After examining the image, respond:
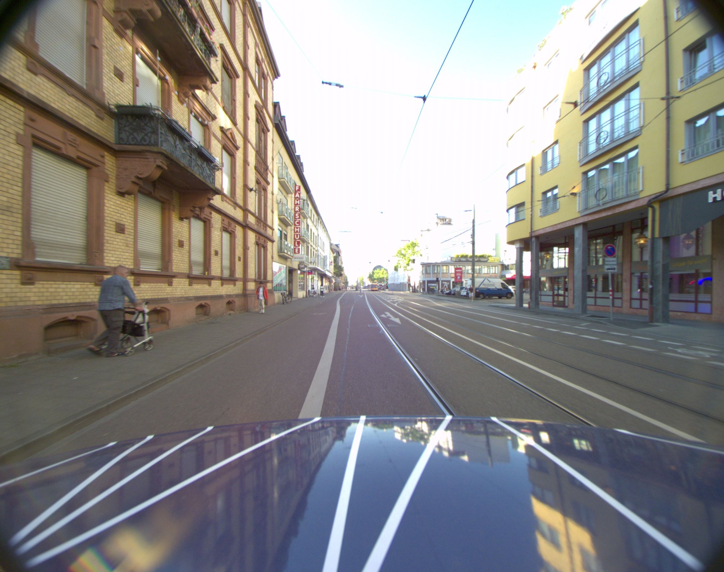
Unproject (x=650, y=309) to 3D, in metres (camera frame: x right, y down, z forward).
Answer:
(11.75, 0.82, 10.40)

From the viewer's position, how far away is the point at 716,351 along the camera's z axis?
7.00 m

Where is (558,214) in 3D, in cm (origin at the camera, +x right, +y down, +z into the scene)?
(1159, -441, 1509)

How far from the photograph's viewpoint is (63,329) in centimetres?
514

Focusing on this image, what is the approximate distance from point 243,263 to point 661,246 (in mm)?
18505

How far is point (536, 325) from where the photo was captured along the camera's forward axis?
11609 mm

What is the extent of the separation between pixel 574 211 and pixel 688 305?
6.38 meters

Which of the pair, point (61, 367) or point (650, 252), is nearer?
point (61, 367)

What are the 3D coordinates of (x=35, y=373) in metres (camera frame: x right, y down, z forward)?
(-5.57, 1.43, 4.31)

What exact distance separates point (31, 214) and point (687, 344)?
16.9m

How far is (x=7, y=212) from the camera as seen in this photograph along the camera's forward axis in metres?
4.20

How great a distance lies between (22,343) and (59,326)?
0.59m

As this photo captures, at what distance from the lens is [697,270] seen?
1115cm

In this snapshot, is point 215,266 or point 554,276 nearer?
point 215,266

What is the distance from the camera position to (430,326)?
10.9 m

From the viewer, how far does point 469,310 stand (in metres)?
18.4

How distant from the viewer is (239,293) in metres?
12.9

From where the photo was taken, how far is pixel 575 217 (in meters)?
13.9

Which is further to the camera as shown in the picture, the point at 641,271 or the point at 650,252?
the point at 641,271

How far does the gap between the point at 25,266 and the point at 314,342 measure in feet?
19.3

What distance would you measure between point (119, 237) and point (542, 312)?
20632mm

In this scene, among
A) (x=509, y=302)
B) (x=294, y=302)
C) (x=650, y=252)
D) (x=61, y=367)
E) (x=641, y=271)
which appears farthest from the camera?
(x=509, y=302)

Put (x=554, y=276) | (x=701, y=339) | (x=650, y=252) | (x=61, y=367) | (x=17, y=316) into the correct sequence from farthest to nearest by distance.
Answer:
(x=554, y=276)
(x=650, y=252)
(x=701, y=339)
(x=61, y=367)
(x=17, y=316)
